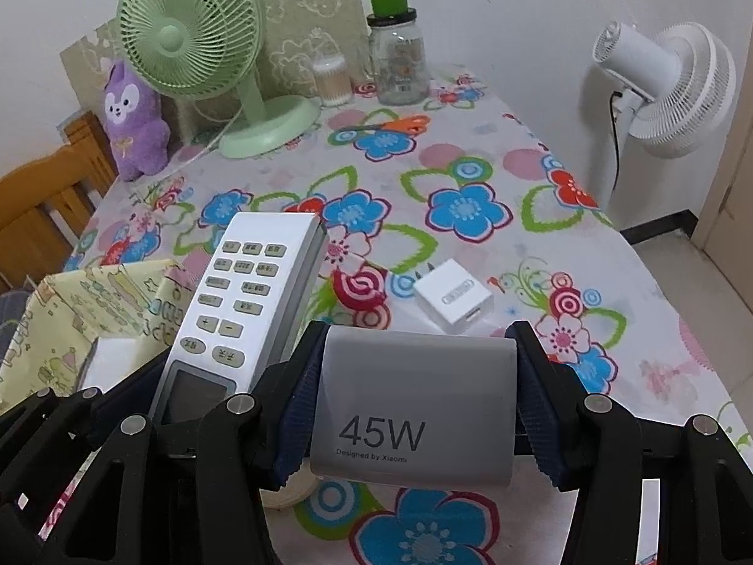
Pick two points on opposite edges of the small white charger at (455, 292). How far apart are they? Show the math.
Real span ≈ 4.2 cm
Opposite edges: (429, 315), (474, 277)
Apparent span = sqrt((474 - 429)^2 + (315 - 277)^2) = 59 px
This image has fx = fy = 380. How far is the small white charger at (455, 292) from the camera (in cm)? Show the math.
Depth = focal length * real span / apparent span = 380 * 4.2 / 59 = 27.1 cm
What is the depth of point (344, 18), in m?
0.57
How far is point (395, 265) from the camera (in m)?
0.32
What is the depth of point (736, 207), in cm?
91.6
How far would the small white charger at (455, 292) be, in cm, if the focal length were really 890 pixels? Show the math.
Depth = focal length * real span / apparent span = 890 * 4.2 / 59 = 63.4 cm
